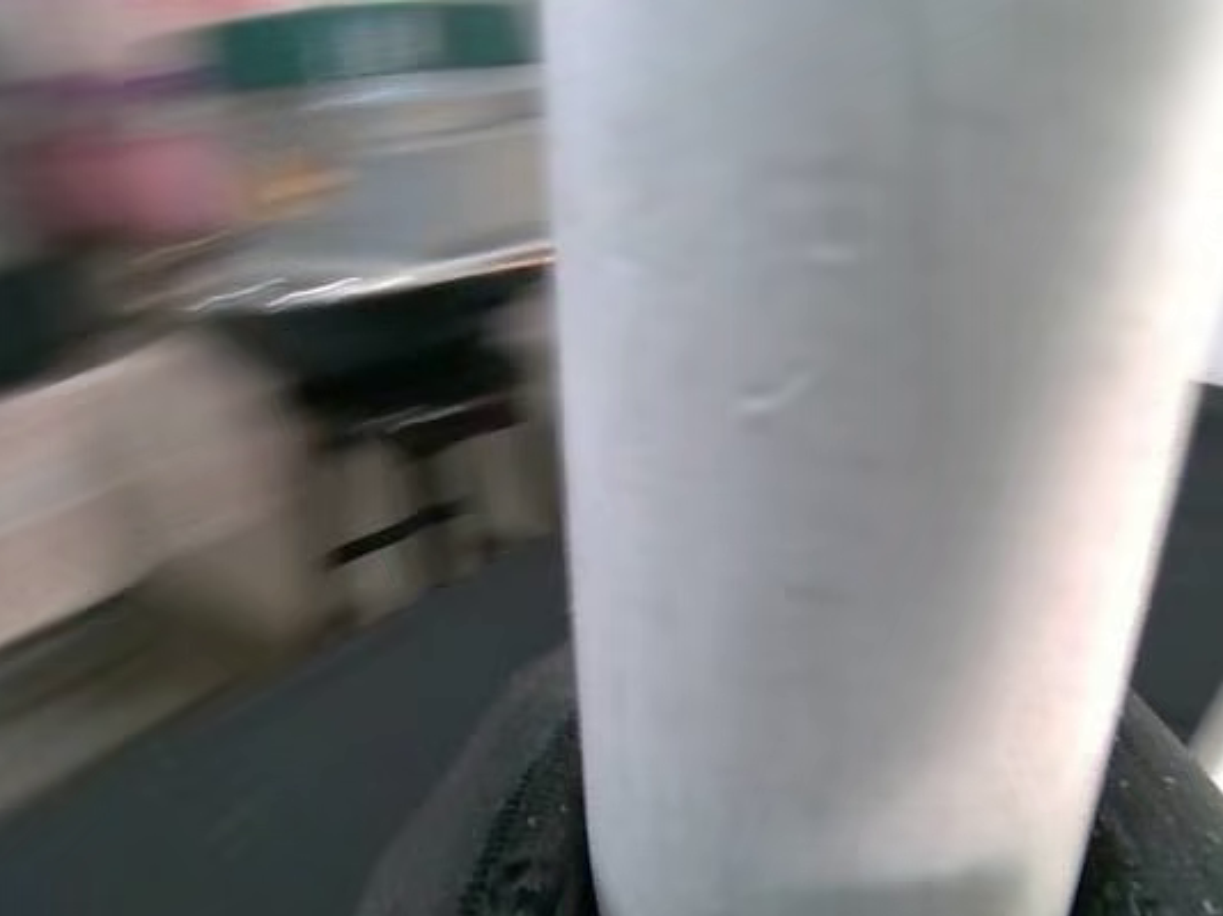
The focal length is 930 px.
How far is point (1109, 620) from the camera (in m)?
0.06
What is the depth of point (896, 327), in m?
0.05
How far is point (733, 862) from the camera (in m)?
0.06
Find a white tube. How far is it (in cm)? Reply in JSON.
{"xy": [898, 251], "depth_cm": 5.2}
